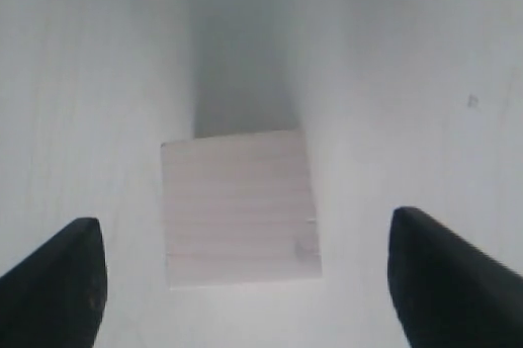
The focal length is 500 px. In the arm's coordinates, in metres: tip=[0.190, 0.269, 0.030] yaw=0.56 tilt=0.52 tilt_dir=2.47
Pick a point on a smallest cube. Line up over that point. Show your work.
Smallest cube: at (240, 206)
Going straight down, the gripper lands at: (249, 246)
Error right in the picture ≈ -0.003 m
Error up in the picture ≈ 0.010 m
Picture right, in the arm's axes = (cos(yaw), sin(yaw)) = (cos(0.56), sin(0.56)) = (0.847, 0.531)
Picture up, in the arm's axes = (-sin(yaw), cos(yaw)) = (-0.531, 0.847)
Move = error right * picture right + error up * picture up = -0.003 * (0.847, 0.531) + 0.010 * (-0.531, 0.847) = (-0.008, 0.007) m
Goal = tip + move = (0.190, 0.269) + (-0.008, 0.007) = (0.182, 0.276) m
Length of the move = sqrt((-0.008)^2 + 0.007^2) = 0.011 m
Lined up before the move (within 0.02 m)? 0.011 < 0.02, so yes
